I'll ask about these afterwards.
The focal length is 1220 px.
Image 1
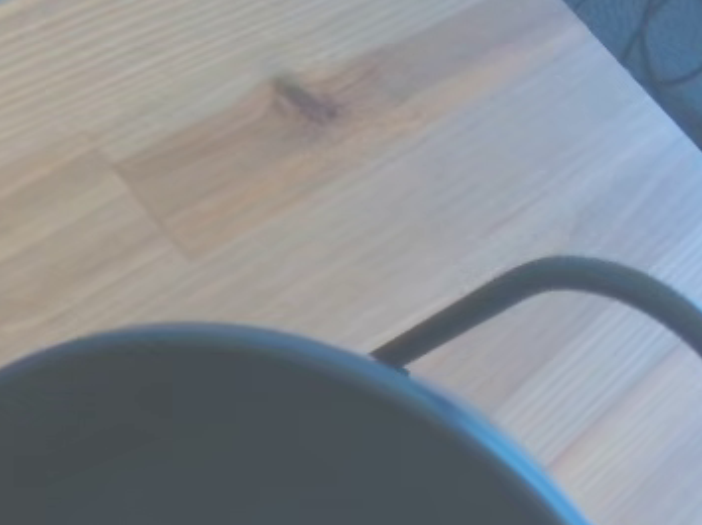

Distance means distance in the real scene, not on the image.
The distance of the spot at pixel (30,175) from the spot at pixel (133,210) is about 0.026 metres.
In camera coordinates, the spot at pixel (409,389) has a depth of 0.149 metres.
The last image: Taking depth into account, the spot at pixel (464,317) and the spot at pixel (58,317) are 0.129 metres apart.
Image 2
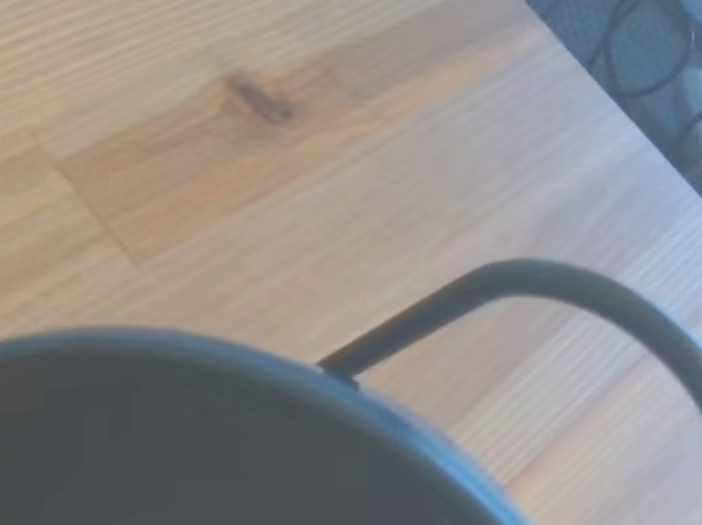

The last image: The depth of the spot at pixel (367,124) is 0.343 metres.
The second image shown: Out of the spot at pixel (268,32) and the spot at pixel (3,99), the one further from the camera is the spot at pixel (268,32).
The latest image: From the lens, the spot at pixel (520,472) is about 0.301 metres away.
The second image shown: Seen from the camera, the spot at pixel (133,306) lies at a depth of 0.279 metres.
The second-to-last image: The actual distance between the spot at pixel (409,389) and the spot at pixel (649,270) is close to 0.229 metres.
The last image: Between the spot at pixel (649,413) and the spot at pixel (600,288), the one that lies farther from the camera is the spot at pixel (649,413).
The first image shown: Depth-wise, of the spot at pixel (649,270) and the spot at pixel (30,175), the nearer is the spot at pixel (30,175).
